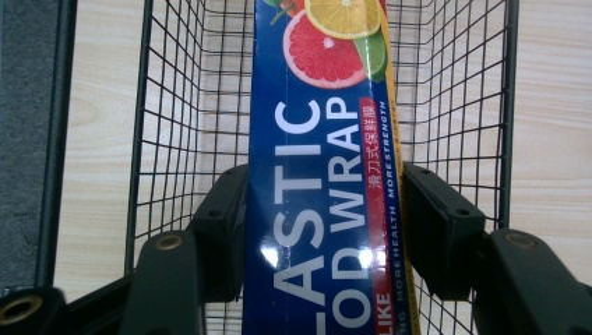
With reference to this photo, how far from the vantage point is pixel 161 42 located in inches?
7.74

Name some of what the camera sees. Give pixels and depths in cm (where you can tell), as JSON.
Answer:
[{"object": "plastic wrap box", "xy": [324, 183], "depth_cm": 8.7}, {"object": "wire basket", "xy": [150, 140]}]

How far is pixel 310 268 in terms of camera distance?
8.1cm

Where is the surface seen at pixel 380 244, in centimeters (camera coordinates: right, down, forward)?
(2.3, 2.1, 8.3)

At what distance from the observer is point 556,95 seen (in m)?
0.205

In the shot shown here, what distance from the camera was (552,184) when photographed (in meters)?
0.204

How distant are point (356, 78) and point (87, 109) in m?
0.185

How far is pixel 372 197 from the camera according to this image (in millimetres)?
86

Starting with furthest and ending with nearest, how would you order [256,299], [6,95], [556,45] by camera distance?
[6,95] > [556,45] > [256,299]

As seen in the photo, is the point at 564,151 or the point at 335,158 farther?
the point at 564,151

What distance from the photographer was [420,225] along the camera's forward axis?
82 millimetres

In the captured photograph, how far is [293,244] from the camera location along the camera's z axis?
83 mm

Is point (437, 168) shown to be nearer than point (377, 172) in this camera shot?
No

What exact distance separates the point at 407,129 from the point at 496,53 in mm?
80

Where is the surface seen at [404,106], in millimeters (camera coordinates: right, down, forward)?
(72, -41, 203)

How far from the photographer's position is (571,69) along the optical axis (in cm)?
20.6

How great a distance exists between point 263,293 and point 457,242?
5.0 cm

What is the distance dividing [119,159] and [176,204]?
4.8cm
